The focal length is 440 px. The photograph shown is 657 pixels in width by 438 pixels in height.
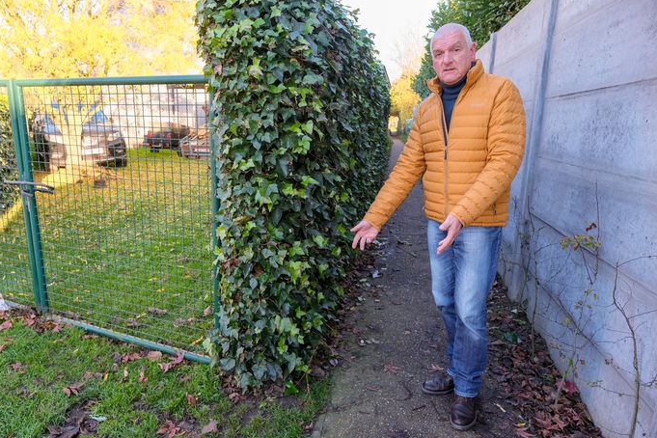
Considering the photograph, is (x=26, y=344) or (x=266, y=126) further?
(x=26, y=344)

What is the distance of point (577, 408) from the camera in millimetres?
2562

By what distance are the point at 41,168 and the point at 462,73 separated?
3.45 metres

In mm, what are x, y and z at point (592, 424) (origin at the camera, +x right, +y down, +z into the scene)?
(1469, 1145, 2414)

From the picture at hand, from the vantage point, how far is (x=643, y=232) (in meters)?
1.97

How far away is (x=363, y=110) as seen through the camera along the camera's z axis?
500 centimetres

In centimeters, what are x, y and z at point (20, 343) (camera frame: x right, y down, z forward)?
(-242, 98, 344)

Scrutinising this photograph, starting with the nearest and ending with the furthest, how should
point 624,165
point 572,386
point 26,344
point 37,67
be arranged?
1. point 624,165
2. point 572,386
3. point 26,344
4. point 37,67

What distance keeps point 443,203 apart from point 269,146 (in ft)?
3.41

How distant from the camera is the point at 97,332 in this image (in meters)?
3.61

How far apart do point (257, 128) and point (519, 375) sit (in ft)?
7.83

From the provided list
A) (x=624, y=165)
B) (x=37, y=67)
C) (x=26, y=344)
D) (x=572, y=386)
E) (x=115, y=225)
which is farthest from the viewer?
(x=37, y=67)

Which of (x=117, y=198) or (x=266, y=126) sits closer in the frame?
(x=266, y=126)

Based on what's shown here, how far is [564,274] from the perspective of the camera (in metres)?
2.90

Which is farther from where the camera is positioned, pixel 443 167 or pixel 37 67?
pixel 37 67

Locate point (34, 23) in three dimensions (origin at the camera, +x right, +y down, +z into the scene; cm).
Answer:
(-661, -439, 981)

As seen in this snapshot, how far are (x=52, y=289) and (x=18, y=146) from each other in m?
1.47

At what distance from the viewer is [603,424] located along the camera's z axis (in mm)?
2306

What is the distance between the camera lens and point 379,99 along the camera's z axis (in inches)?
288

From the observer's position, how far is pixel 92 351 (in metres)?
3.36

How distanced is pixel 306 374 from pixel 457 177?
1595 mm

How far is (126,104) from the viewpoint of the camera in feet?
10.0

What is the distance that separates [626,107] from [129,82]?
3.00 metres
